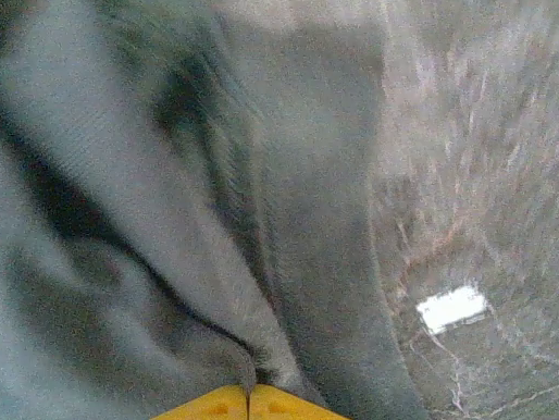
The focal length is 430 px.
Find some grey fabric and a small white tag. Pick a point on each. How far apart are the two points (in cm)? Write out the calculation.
Grey fabric: at (51, 334), depth ~ 10.6 cm
Small white tag: at (464, 305), depth ~ 10.1 cm
Gap across the image ~ 10.2 cm
Depth gap = 10.6 - 10.1 = 0.5 cm
Straight-line distance = sqrt(gap across the image**2 + depth gap**2) = sqrt(10.2**2 + 0.5**2) = 10.2 cm
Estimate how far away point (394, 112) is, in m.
0.088
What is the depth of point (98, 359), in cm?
10.7
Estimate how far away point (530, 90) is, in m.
0.084
